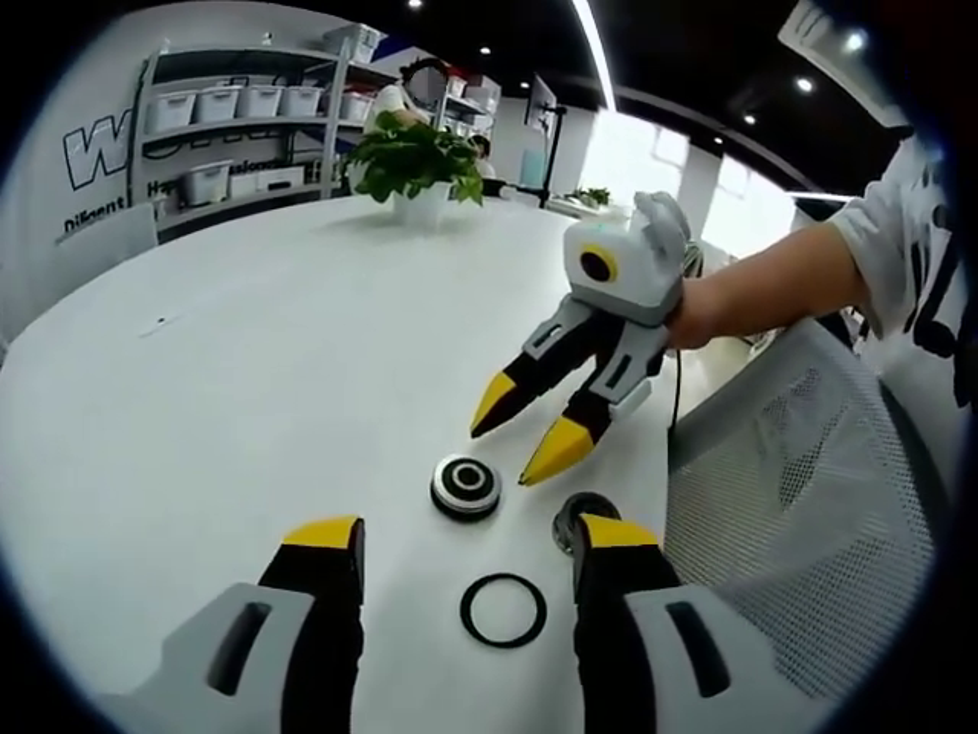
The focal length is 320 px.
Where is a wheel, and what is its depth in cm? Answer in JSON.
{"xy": [465, 483], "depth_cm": 18.1}
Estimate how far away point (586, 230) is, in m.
0.176
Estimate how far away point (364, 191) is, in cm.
67.8
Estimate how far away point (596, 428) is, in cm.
18.2
